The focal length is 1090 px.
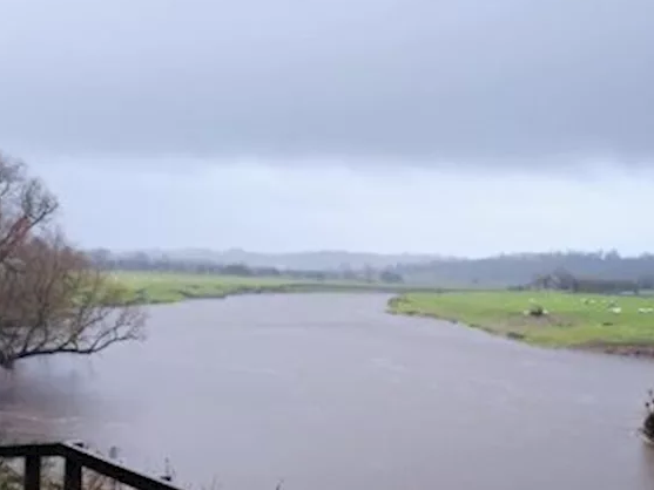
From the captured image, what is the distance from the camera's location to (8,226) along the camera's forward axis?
3638cm

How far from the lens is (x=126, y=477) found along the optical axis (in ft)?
14.7

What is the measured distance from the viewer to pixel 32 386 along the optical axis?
32.8 meters

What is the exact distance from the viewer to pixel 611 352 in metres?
50.3

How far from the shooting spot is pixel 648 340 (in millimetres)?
50231

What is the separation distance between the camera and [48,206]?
1581 inches

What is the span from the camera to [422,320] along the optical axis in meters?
78.8
